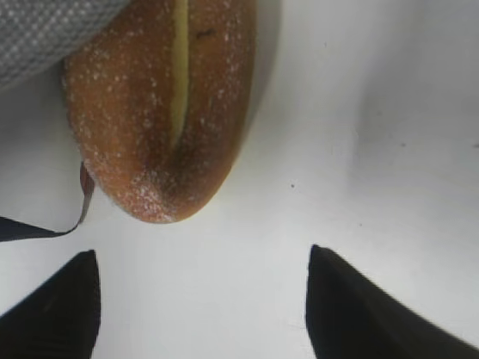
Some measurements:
### How far do the fingertips need to slide left or right to match up with the bread? (in centimetres) Digits only. Use signs: + is left.
+1.2

### What forward advance puts the fingertips level with the bread? (in centimetres) Digits only.
3.1

### What's the vertical misalignment between the gripper heading and the bread, seen in the wrist cam? (in centimetres) Digits only. Use signs: + is down.
-4.4

